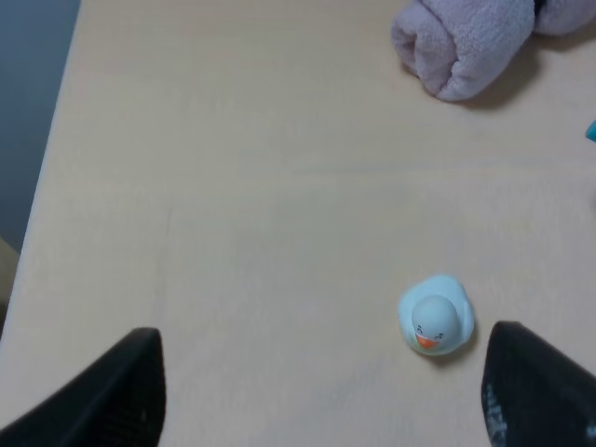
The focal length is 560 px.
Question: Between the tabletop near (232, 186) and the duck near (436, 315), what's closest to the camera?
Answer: The duck is closer.

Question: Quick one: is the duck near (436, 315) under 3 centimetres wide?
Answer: no

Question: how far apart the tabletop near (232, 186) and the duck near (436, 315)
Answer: roughly 7.3 inches

